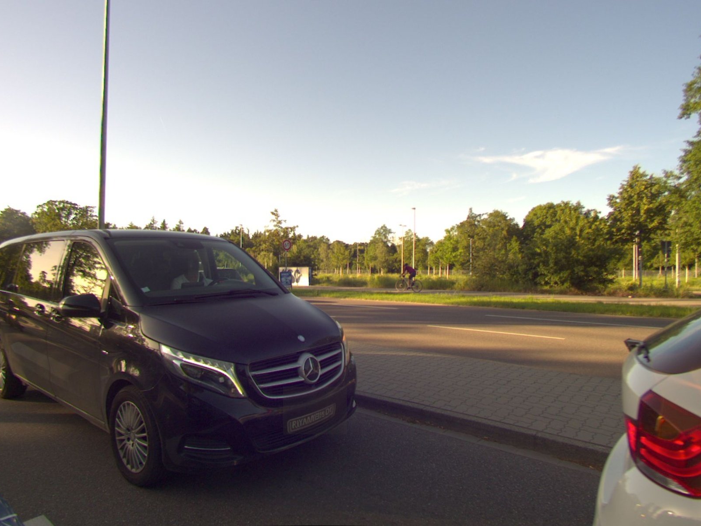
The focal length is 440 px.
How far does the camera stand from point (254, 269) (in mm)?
4446

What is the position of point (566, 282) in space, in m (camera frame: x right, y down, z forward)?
(10.85, 0.94, 22.95)

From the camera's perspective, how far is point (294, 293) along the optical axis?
13.6 ft

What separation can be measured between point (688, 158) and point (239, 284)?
121 feet

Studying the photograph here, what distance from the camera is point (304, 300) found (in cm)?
401

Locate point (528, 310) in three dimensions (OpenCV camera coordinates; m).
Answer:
(6.30, 1.65, 16.13)

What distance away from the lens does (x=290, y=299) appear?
3.85 metres

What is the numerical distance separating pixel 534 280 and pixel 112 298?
986 inches

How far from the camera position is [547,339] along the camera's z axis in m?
8.88

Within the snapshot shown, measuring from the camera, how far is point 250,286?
149 inches

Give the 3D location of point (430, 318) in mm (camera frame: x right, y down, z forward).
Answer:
(2199, 1511, 12338)

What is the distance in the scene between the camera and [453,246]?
48162mm

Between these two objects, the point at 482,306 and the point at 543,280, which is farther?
the point at 543,280

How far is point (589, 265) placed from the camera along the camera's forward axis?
2384cm

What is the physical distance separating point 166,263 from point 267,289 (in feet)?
7.13

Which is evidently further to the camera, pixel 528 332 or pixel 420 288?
pixel 420 288

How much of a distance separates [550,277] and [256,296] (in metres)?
23.2

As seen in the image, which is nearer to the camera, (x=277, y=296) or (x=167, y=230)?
(x=277, y=296)

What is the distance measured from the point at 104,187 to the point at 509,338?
10.8 metres

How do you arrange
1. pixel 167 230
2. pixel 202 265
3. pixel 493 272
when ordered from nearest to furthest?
pixel 167 230 → pixel 202 265 → pixel 493 272

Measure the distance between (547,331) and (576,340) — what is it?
1286 millimetres

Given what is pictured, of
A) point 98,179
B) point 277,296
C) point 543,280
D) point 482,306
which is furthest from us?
point 543,280

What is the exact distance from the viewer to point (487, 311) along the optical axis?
1532 cm
